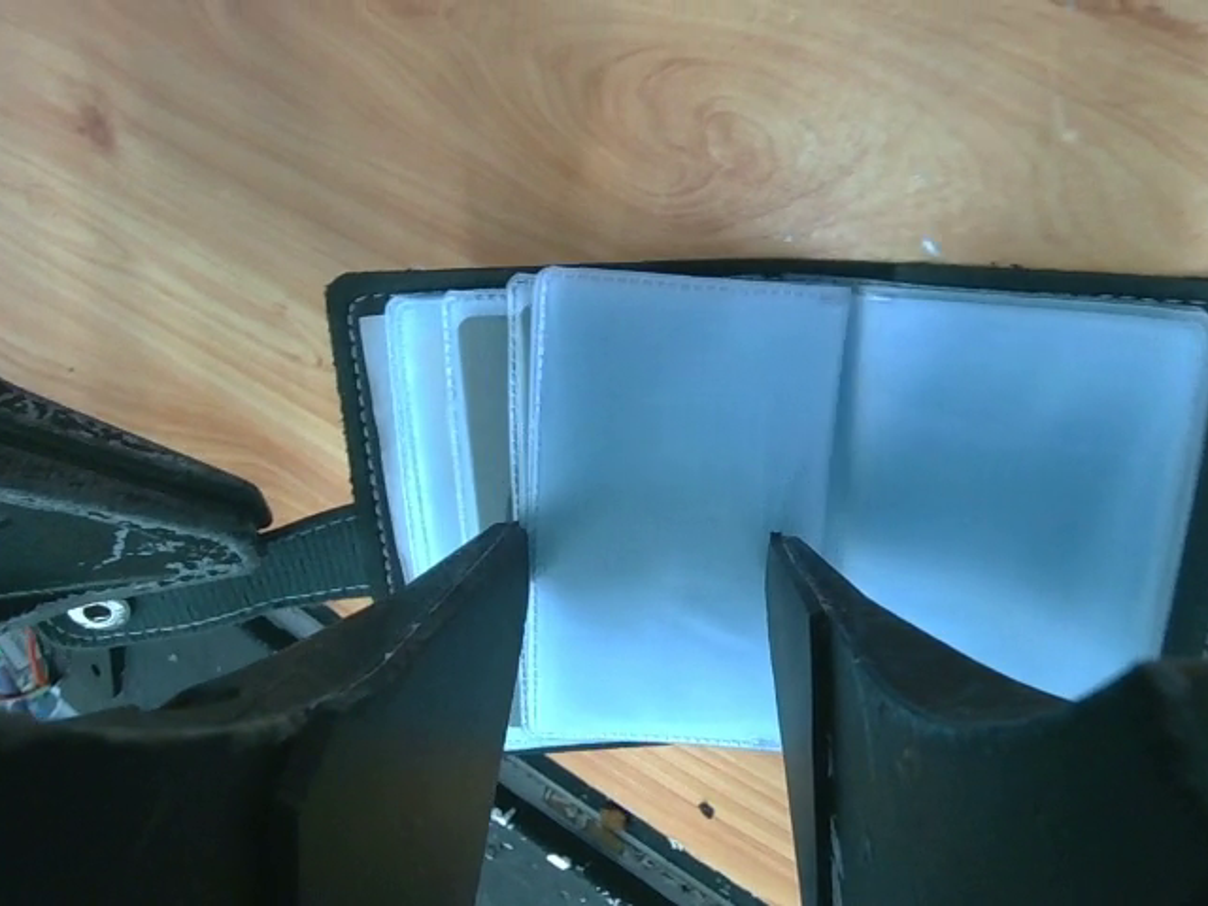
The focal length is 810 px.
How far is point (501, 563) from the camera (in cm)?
13.0
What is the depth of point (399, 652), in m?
0.089
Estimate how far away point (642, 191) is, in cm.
15.5
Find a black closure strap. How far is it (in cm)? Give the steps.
Position in the image: (310, 570)
Endpoints: (41, 629), (361, 549)
Apparent span = √((361 − 41)² + (629 − 549)²) = 330 px
Real span ≈ 5.9 cm
Distance = focal length × real span ÷ apparent span = 810 × 5.9 ÷ 330 = 14.5 cm
